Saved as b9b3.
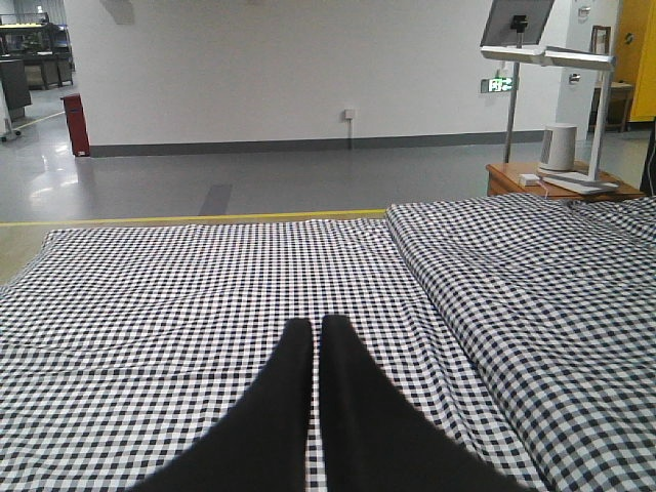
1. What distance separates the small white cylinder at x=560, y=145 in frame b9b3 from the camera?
1.93 meters
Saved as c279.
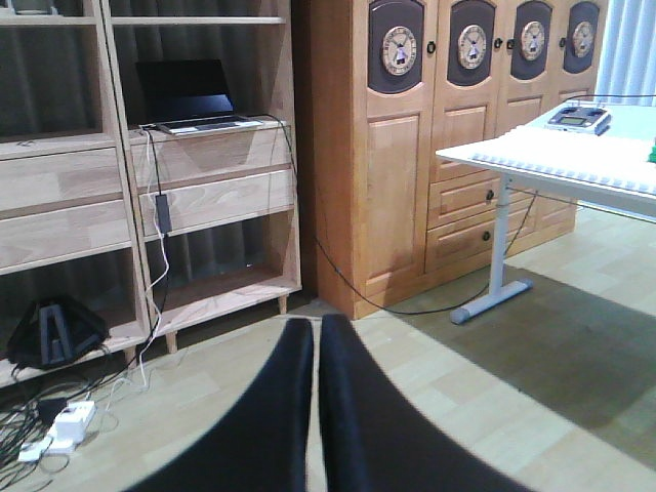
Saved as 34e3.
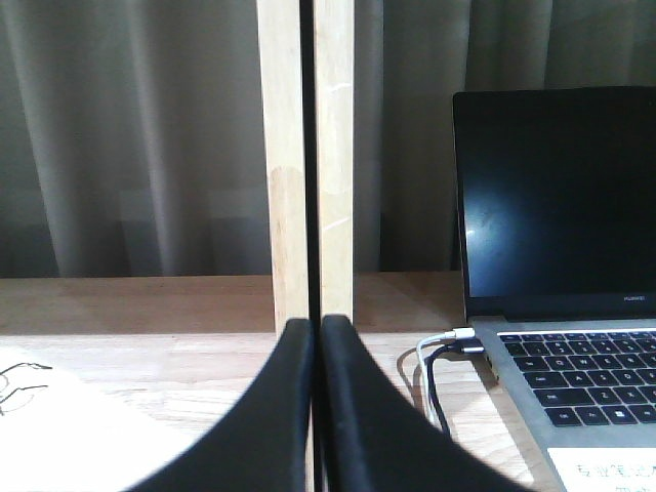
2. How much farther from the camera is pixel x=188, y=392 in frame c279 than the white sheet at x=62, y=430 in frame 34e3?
1.24 meters
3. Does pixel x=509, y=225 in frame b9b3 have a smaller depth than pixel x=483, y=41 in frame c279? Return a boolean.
true
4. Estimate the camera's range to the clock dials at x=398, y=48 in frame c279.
1.73 meters
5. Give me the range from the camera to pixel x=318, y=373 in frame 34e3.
0.10 meters
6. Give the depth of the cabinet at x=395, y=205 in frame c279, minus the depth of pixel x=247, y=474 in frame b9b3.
1.87 meters
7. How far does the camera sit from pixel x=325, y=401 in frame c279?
0.10 meters
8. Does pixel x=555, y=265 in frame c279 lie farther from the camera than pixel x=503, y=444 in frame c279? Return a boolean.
true
